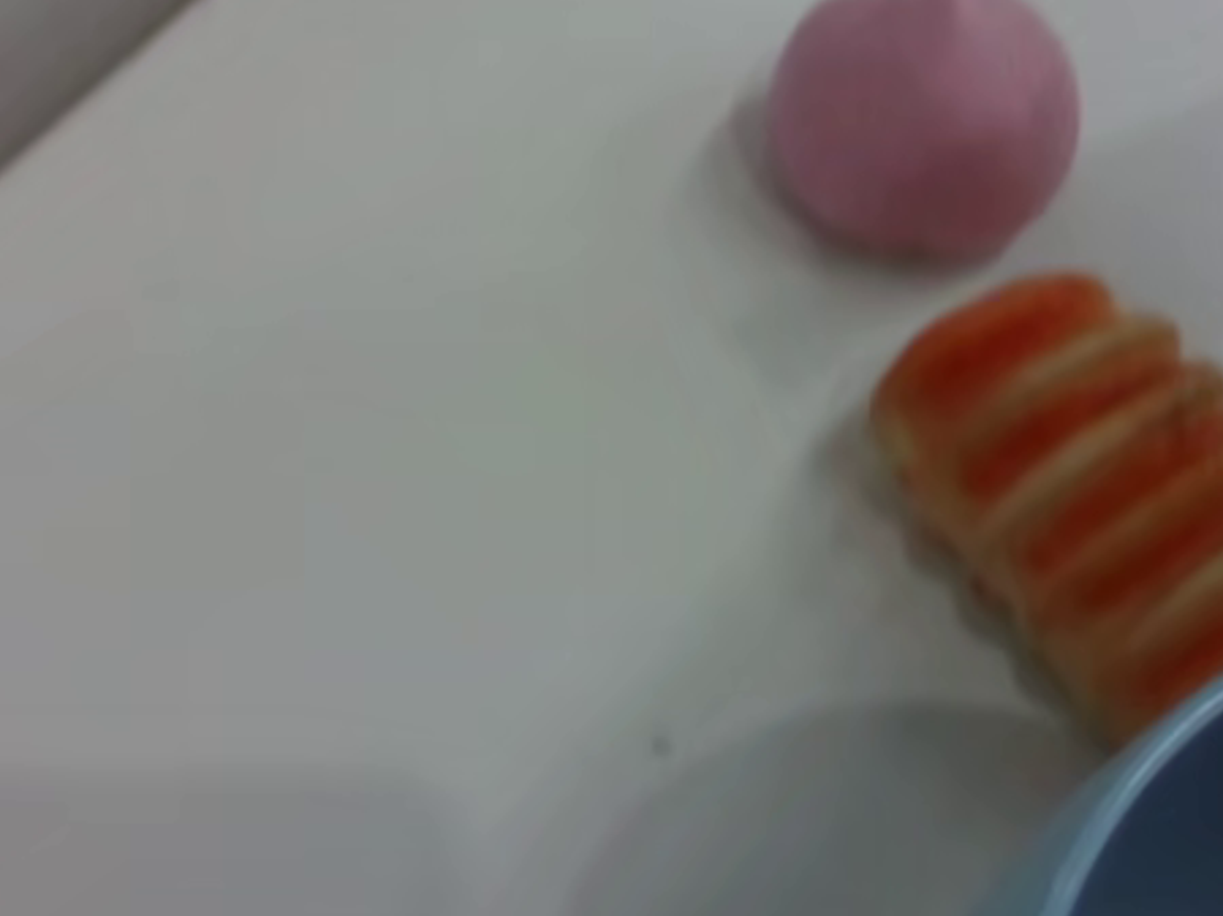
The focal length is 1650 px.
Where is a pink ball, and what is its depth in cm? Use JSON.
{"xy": [925, 110], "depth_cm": 33.7}
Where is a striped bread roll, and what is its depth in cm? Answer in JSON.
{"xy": [1121, 493], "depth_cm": 29.4}
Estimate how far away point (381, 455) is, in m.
0.34
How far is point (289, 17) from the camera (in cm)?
40.6
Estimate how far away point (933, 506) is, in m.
0.31
